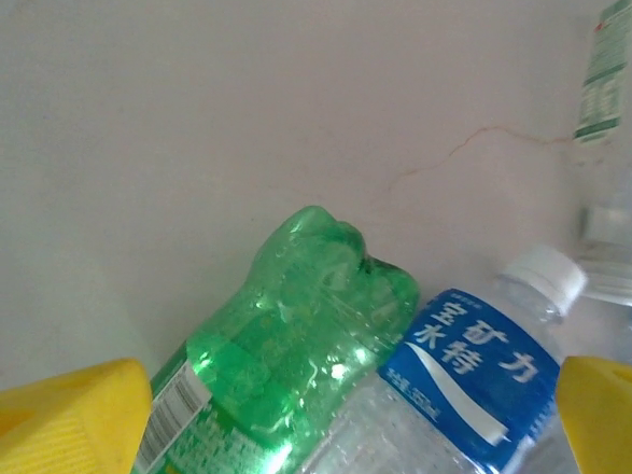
If you scanned the image starting at its left edge, which would you reach last, the blue label at (474, 368) or the green bottle at (281, 364)? Format: JSON -> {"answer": "the blue label"}
If motion from the blue label at (474, 368)'s position to the green bottle at (281, 364)'s position continued one more equal step, would it end up to the right or left of the green bottle at (281, 364)? Format: JSON -> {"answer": "left"}
